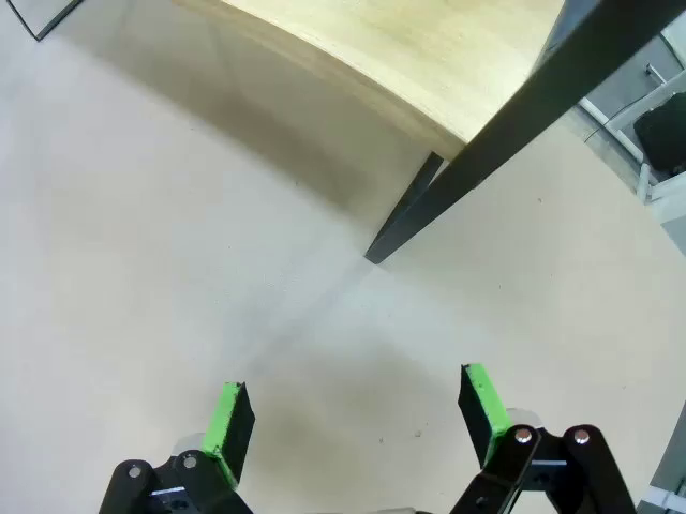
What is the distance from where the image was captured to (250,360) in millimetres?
249

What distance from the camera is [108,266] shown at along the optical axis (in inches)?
10.16

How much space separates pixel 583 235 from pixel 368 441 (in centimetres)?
22.9

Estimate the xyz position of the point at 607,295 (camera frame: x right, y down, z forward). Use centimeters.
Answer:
(21.8, 2.1, 26.1)

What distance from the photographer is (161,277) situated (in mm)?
258

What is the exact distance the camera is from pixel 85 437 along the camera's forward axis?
0.759ft

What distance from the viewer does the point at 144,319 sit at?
252 mm

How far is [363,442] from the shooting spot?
0.24 meters

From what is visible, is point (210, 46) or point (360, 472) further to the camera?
point (210, 46)

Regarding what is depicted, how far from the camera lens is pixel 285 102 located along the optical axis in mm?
283

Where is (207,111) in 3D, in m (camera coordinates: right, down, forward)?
(-0.102, -0.124, 0.281)

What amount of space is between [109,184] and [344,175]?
0.18m

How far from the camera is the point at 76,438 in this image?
23.1cm

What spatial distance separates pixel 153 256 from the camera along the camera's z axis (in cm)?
26.1

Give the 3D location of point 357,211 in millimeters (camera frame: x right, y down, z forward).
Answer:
(15, -40, 269)

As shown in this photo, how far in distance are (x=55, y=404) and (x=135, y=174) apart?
19.3cm

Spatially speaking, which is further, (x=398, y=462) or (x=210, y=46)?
(x=210, y=46)

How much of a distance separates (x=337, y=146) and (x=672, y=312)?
33.5 cm

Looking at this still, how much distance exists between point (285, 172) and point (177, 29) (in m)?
0.19

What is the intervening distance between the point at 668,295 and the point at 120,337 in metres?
0.46

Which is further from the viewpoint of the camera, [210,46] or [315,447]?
[210,46]
